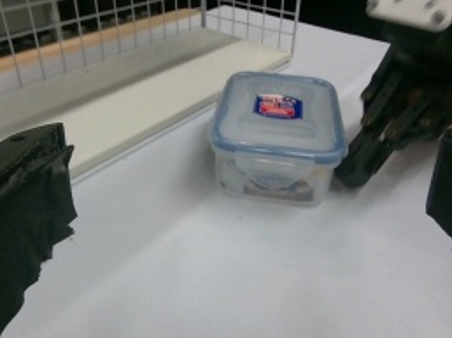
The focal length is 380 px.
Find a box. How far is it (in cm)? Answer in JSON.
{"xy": [279, 132], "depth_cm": 26.0}
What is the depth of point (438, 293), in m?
0.213
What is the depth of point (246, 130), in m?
0.262
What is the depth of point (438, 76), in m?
0.256
